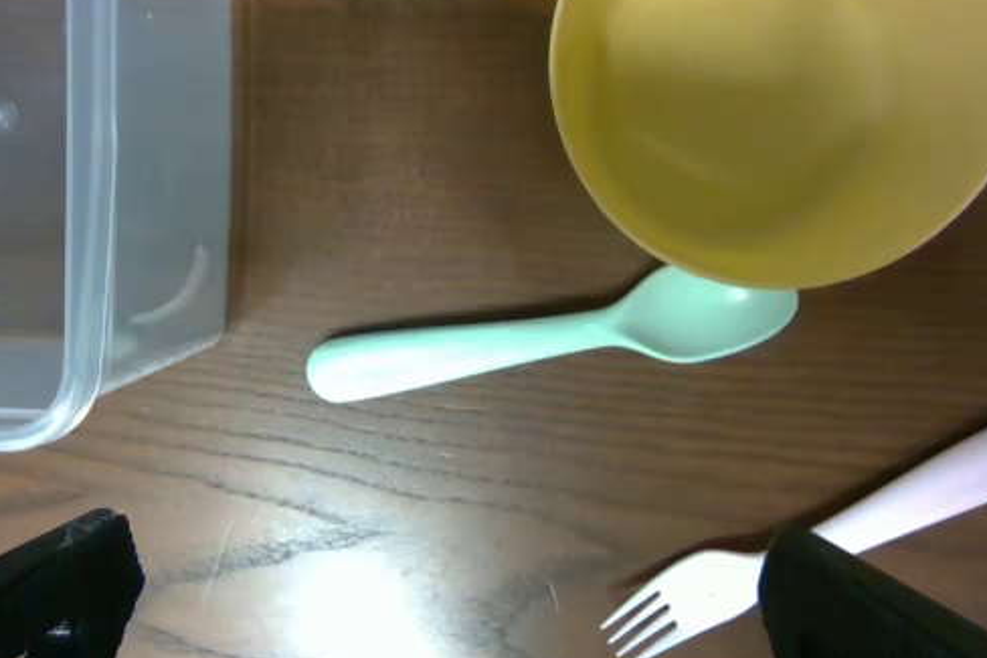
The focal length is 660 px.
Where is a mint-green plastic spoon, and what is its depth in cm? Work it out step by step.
Location: (684, 320)
Edge pixels: (310, 356), (798, 301)
Size in pixels = √((798 − 310)² + (356 − 301)²) = 491 px
True size ≈ 16.1 cm
Distance = focal length × true size ÷ size in pixels = 660 × 16.1 ÷ 491 = 21.6 cm
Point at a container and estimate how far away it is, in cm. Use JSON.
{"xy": [15, 92], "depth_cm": 23.4}
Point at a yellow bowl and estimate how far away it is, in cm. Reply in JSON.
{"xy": [789, 102], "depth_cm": 20.8}
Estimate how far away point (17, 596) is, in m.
0.071
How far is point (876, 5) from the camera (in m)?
0.195
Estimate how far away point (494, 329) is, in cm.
22.0
